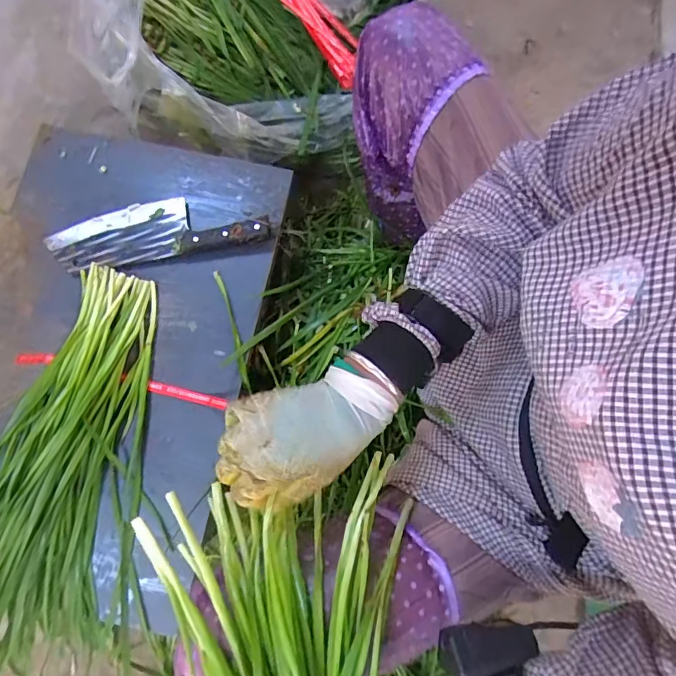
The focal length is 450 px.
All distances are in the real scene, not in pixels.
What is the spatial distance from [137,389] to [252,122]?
47.9cm

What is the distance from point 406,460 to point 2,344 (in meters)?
0.53

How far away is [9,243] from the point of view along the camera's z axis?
0.61 meters

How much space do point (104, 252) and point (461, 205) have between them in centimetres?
47.1

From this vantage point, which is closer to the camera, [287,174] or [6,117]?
[287,174]

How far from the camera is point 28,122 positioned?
105.3 centimetres

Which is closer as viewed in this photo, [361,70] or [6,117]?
[361,70]

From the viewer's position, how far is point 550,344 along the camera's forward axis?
0.29m

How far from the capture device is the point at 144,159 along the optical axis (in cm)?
63.7

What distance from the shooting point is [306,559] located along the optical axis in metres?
0.40

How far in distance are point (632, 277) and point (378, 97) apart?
1.263ft

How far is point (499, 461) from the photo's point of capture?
0.41 meters

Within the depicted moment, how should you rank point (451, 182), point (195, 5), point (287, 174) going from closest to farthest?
point (451, 182)
point (287, 174)
point (195, 5)

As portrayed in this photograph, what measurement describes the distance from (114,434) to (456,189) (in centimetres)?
49.9

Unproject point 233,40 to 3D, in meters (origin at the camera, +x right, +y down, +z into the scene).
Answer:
(-0.166, -0.471, 0.716)

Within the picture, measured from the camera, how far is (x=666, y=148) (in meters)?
0.24

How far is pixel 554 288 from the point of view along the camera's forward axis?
0.30 m

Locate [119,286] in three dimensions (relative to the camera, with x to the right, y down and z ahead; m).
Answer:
(-0.282, -0.067, 0.583)

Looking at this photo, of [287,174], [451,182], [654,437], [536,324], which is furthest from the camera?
[287,174]

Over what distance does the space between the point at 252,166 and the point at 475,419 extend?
0.45m

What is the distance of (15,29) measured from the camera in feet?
3.57

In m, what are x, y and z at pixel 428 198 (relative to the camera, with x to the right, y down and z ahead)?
(0.107, -0.165, 0.534)

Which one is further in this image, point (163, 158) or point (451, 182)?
point (163, 158)
